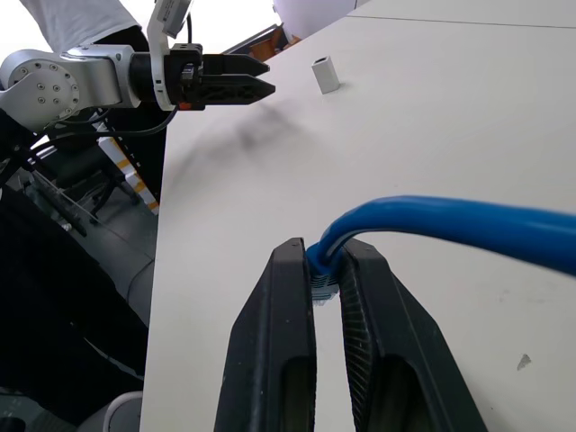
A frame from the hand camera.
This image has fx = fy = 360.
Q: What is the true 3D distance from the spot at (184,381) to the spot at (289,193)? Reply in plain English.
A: The 3D distance between the spot at (184,381) and the spot at (289,193) comes to 16 cm.
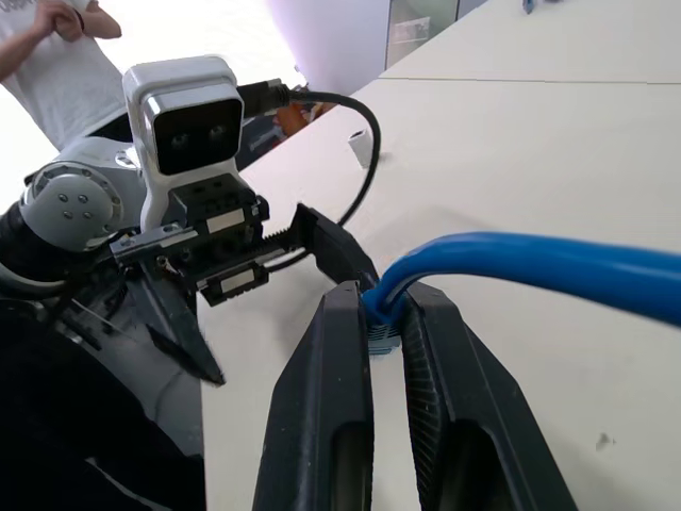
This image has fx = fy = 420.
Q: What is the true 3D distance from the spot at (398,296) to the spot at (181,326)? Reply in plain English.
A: The 3D distance between the spot at (398,296) and the spot at (181,326) comes to 10 cm.
